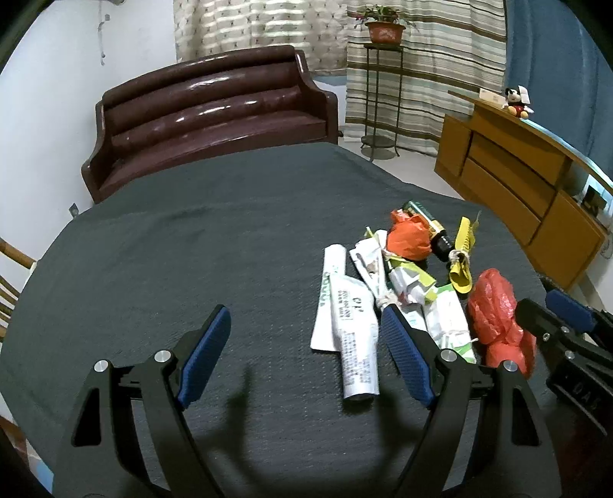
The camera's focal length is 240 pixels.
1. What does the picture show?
Robot grippers reach over a dark table holding a pile of wrappers and knotted plastic bags, with a sofa and a wooden cabinet behind.
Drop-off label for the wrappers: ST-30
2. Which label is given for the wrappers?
ST-30
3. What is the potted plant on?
A tall dark metal stand
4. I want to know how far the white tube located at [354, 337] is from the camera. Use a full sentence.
The white tube located at [354, 337] has a depth from the camera of 13.5 cm.
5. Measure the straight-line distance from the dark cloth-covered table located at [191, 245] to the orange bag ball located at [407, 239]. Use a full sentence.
The Euclidean distance from the dark cloth-covered table located at [191, 245] to the orange bag ball located at [407, 239] measures 21.9 cm.
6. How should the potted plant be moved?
Keep it upright, holding the pot
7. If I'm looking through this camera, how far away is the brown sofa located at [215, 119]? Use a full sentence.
In this image, the depth of the brown sofa located at [215, 119] is roughly 157.0 cm.
